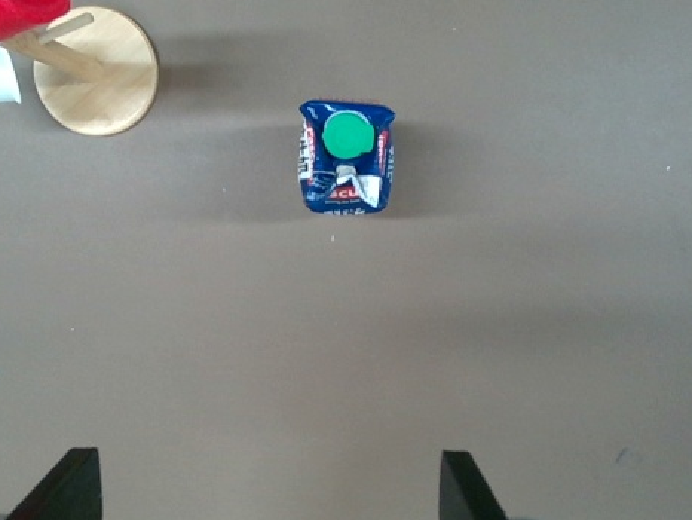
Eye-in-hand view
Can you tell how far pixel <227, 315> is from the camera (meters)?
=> 0.612 m.
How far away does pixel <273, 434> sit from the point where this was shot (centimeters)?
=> I'd say 63.6 cm.
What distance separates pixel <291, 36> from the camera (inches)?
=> It's about 22.3 in away.
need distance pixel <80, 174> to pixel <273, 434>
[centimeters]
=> About 34.9 cm, straight-line.
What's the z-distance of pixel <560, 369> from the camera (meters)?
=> The depth is 0.629 m.
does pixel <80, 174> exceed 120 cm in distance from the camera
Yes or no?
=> no
